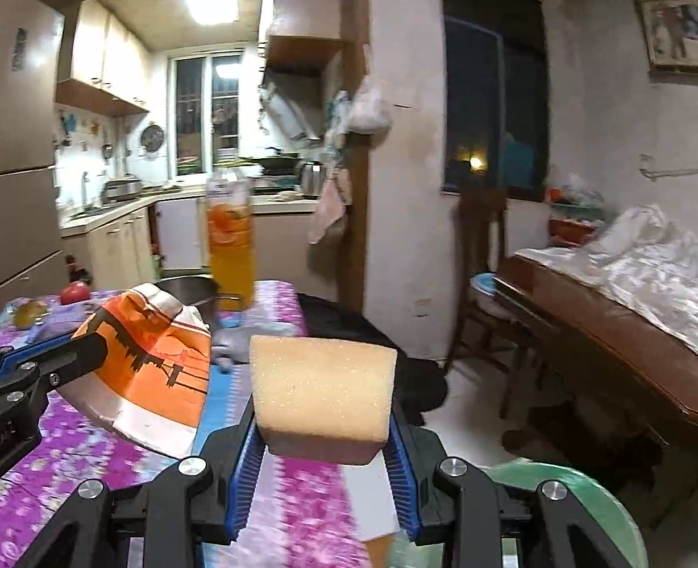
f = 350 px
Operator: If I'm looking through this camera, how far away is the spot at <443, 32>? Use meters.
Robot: 1.293 meters
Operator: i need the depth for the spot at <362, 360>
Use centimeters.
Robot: 10.6 centimeters
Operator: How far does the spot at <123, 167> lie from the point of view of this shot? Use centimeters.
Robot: 284.0 centimeters
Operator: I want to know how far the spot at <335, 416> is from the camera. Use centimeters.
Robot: 9.4 centimeters
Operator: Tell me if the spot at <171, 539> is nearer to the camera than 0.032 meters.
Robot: No
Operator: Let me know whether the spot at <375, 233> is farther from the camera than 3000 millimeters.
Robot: No
